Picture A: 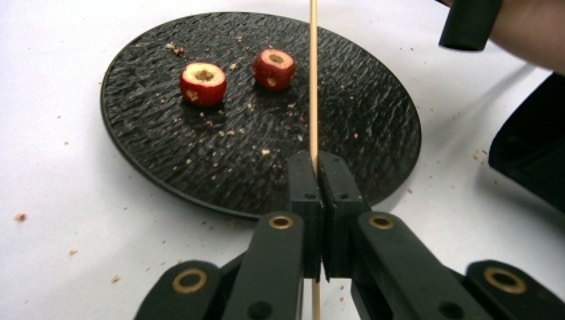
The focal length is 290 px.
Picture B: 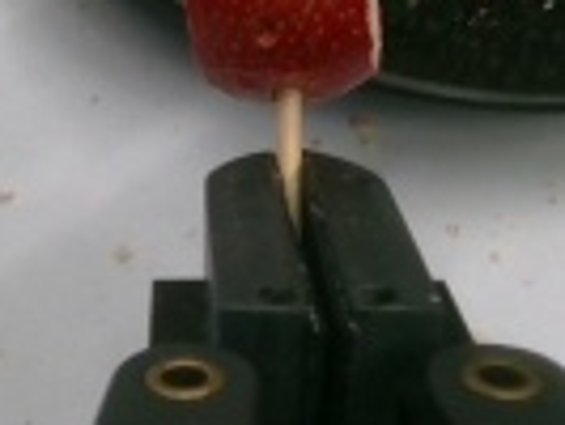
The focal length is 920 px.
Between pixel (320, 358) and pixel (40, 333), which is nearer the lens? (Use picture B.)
Pixel (320, 358).
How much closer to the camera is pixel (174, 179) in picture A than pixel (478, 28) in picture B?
2.1 inches.
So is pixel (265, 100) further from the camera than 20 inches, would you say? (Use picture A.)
Nope.
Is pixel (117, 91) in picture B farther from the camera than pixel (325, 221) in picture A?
Yep.
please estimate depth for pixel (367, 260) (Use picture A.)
2.6 inches.
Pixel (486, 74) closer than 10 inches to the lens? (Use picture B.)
Yep.
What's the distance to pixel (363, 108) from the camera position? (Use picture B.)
7.5 inches.
